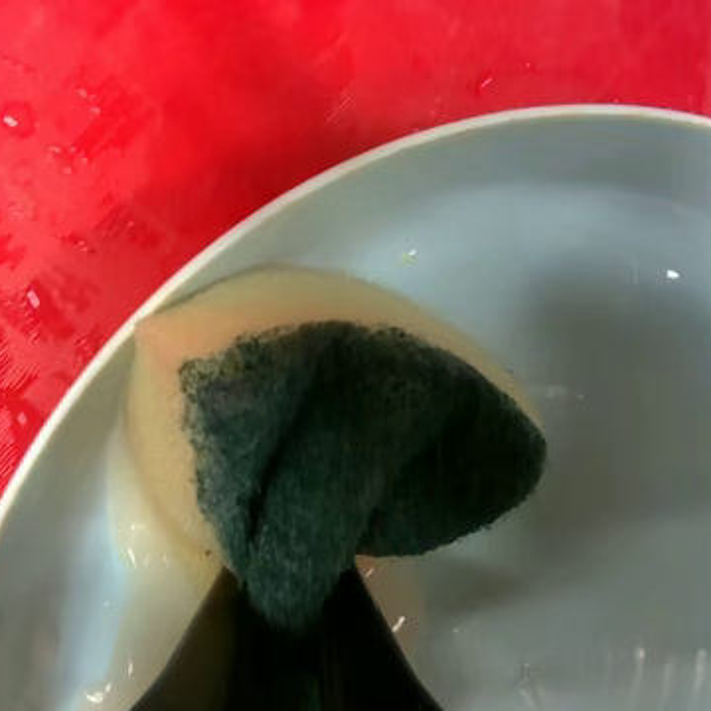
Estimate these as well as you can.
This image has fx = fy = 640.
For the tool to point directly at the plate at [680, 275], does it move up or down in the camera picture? up
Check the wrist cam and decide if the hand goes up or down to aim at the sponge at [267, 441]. up
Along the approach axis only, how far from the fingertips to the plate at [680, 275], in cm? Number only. 3.2
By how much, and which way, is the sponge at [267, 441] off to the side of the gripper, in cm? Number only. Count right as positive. -0.2
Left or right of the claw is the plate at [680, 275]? right
